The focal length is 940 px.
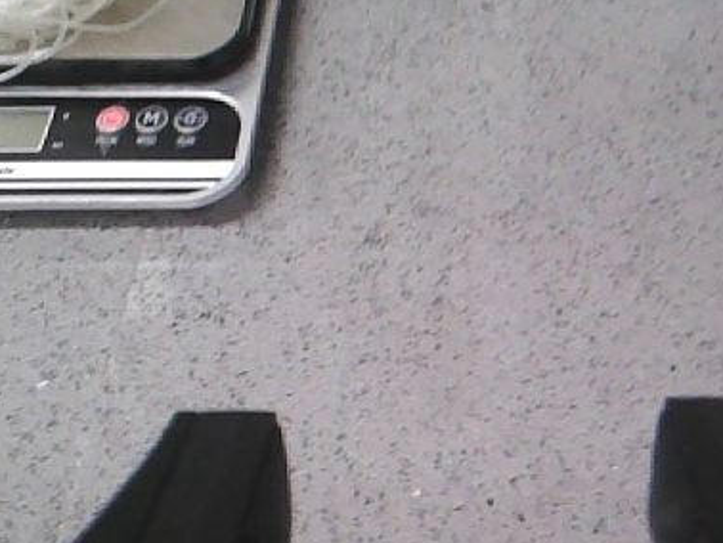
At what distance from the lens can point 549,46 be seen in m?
0.39

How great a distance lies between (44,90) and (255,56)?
0.265 ft

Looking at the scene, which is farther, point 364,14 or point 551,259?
point 364,14

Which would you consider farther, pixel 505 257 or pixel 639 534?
pixel 505 257

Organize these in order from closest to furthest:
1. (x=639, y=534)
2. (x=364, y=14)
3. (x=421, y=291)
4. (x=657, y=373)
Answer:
(x=639, y=534) < (x=657, y=373) < (x=421, y=291) < (x=364, y=14)

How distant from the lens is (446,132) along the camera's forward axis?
1.213 ft

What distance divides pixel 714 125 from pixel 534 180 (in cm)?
7.6

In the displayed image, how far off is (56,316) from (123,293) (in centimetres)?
2.3

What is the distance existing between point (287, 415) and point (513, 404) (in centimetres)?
7.3

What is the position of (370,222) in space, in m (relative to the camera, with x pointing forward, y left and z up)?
(0.349, -0.003, 0.018)

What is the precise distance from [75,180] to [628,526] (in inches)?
8.73

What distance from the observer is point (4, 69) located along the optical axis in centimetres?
37.1

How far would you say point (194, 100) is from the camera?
0.36 m

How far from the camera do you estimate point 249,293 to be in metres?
0.34

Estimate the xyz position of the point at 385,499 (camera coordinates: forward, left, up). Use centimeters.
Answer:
(29.1, -0.8, -6.9)

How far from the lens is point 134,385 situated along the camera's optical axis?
32.3 cm

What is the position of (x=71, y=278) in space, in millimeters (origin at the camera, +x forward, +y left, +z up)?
(350, 103, -2)

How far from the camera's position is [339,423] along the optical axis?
0.31 metres

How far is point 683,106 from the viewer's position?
365mm

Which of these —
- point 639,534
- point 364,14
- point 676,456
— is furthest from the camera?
point 364,14

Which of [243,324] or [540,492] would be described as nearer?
[540,492]

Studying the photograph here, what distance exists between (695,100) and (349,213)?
0.482 ft

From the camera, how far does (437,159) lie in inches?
14.28
